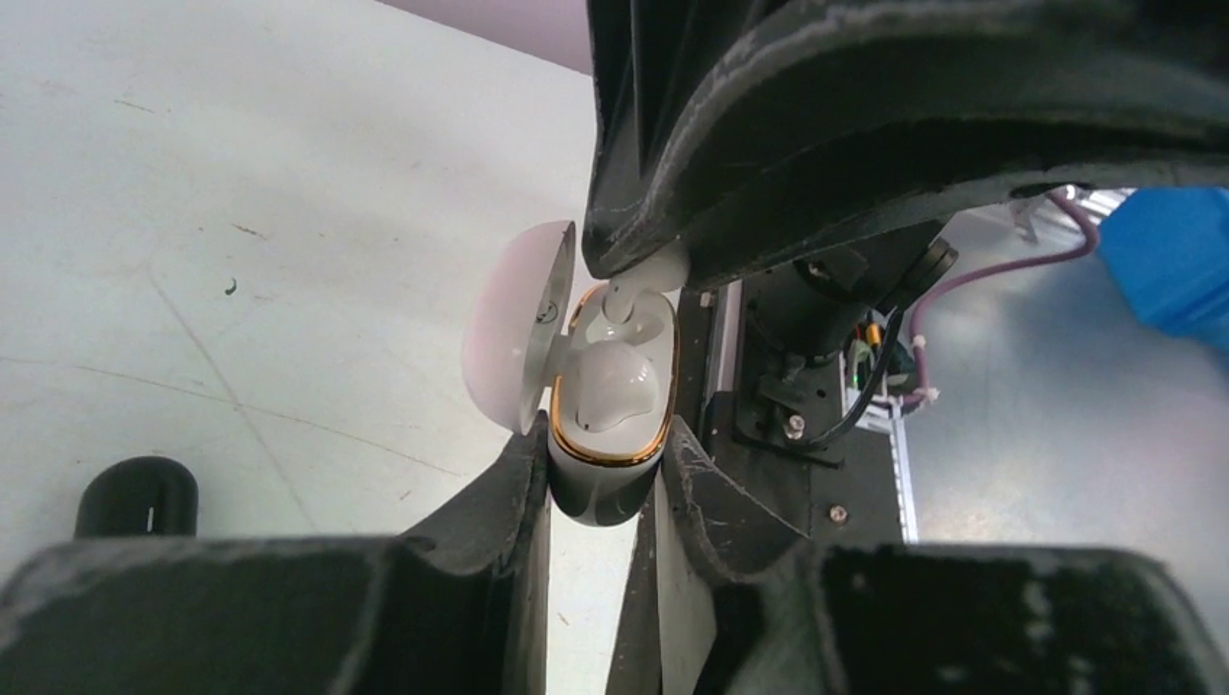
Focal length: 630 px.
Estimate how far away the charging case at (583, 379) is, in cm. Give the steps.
Actual size ≈ 4.1 cm
Edges: (480, 297), (664, 443)
Size in pixels = sqrt((664 - 480)^2 + (443 - 297)^2) = 235 px
Distance = focal length * actual size / size in pixels = 630 * 4.1 / 235 = 11.0 cm
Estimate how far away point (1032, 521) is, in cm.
38.5
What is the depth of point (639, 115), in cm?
9.6
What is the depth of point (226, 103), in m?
0.435
